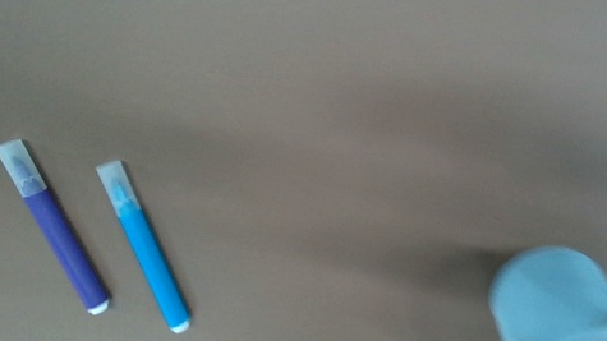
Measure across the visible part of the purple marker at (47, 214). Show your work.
Physical size ≈ 13.3 cm
Edge pixels: (6, 142), (103, 311)
Size in the image = sqrt((103 - 6)^2 + (311 - 142)^2) = 195 px
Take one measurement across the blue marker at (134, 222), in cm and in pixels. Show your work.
Physical size ≈ 13.3 cm
Edge pixels: (107, 163), (183, 331)
Size in the image = sqrt((183 - 107)^2 + (331 - 163)^2) = 184 px
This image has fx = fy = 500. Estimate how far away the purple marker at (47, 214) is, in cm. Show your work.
Distance from the camera = focal length * physical size / size in the image = 500 * 13.3 / 195 = 34.1 cm
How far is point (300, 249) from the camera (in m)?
0.35
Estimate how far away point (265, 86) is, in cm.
30.1
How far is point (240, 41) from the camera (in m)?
0.29
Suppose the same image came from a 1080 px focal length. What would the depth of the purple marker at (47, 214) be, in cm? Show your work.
Distance from the camera = focal length * physical size / size in the image = 1080 * 13.3 / 195 = 73.7 cm
